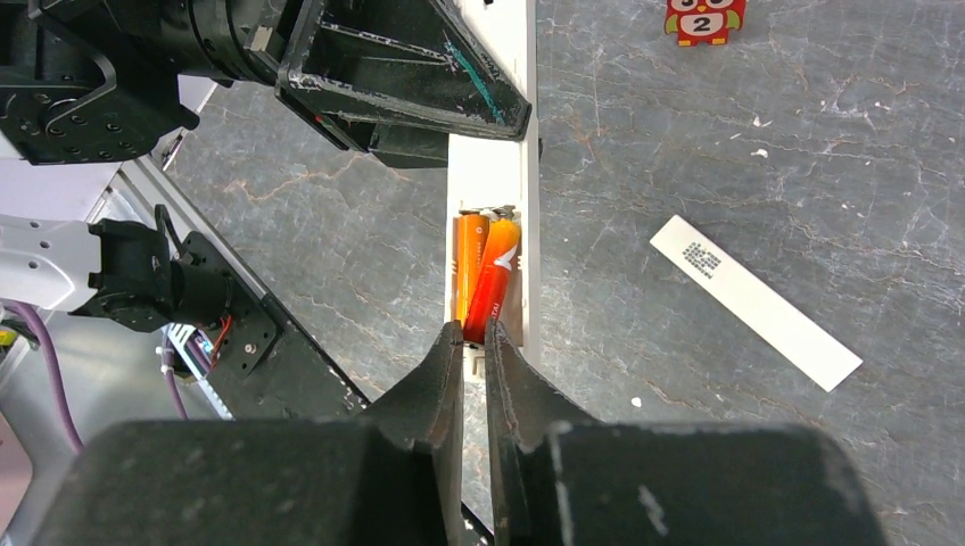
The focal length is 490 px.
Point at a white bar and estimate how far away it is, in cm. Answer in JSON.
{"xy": [796, 336], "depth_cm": 32.4}
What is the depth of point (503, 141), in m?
0.170
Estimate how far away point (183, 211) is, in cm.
61.1
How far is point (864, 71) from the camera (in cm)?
34.2
